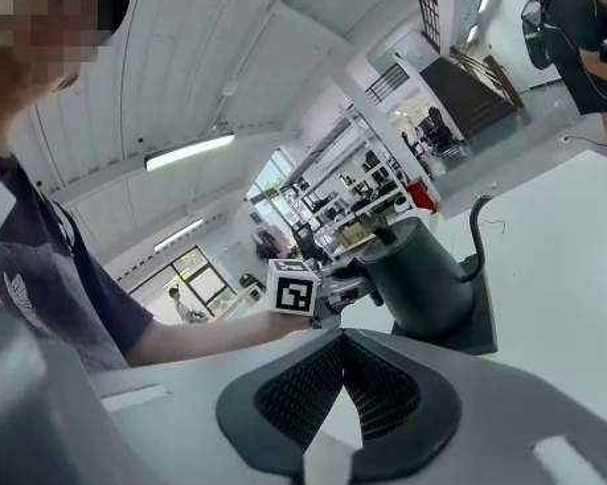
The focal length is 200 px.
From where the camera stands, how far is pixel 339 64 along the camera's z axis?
2.37 m

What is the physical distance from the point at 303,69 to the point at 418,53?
665.8cm

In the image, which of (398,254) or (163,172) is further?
(163,172)

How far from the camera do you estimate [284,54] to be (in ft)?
6.49

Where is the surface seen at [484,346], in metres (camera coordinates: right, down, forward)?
(0.208, 0.132, 0.164)

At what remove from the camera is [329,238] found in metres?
4.23

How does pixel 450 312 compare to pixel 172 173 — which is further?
pixel 172 173

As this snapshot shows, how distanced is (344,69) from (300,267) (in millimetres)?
3412

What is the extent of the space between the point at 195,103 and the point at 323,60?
2.03m

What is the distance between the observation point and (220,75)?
70.32 inches

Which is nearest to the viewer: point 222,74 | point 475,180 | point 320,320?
point 320,320

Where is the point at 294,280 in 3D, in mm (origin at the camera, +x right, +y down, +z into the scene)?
(-14, 55, 290)

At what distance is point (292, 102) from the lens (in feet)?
10.29

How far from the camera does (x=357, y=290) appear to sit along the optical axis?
1.031ft

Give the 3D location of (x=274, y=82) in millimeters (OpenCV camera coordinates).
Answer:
(-511, -2264, 2410)

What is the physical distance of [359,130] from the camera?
232.6cm

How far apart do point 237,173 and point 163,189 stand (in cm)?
179.7

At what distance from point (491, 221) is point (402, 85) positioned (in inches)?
339.08

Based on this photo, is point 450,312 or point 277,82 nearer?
point 450,312

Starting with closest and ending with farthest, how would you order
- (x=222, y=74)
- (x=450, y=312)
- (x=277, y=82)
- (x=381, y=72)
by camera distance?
(x=450, y=312), (x=222, y=74), (x=277, y=82), (x=381, y=72)

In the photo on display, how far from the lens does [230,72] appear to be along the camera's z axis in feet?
5.98

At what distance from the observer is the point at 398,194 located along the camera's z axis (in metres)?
2.87

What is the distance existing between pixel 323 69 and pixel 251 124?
4.869ft
